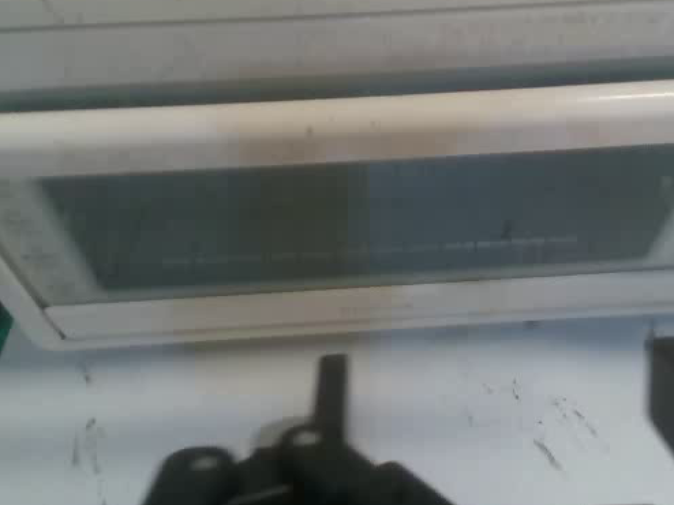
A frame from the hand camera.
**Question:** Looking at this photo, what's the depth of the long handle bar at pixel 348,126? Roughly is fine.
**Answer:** 29 centimetres

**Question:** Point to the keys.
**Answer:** This photo doesn't show any keys.

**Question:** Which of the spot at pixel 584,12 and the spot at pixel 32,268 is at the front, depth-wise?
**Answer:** the spot at pixel 584,12

